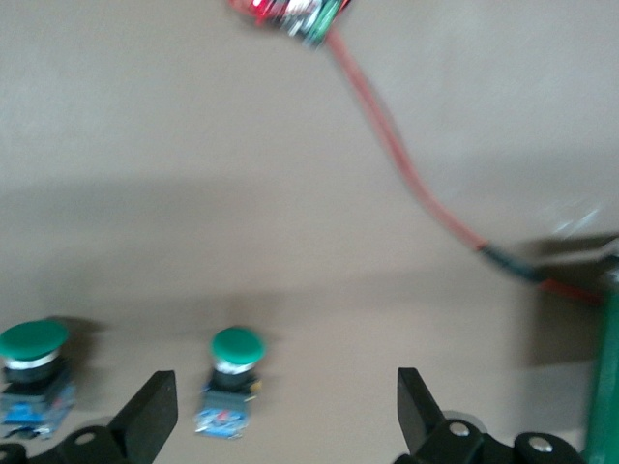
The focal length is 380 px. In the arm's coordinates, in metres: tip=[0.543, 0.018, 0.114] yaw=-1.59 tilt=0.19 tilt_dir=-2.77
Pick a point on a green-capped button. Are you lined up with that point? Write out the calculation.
Green-capped button: pixel (29, 340)
Going straight down, the gripper lands at: (286, 275)
Offset right in the picture ≈ -0.176 m
Offset up in the picture ≈ -0.028 m
Picture right, in the arm's axes = (cos(yaw), sin(yaw)) = (cos(-1.59), sin(-1.59)) = (-0.019, -1.000)
Picture up, in the arm's axes = (-sin(yaw), cos(yaw)) = (1.000, -0.019)
Move = offset right × picture right + offset up × picture up = -0.176 × (-0.019, -1.000) + (-0.028) × (1.000, -0.019) = (-0.025, 0.177) m
Target = tip + move = (0.543, 0.018) + (-0.025, 0.177) = (0.518, 0.195) m
Distance to move = √((-0.025)² + 0.177²) = 0.179 m
Lined up (within 0.02 m)? 0.179 ≥ 0.02, so no
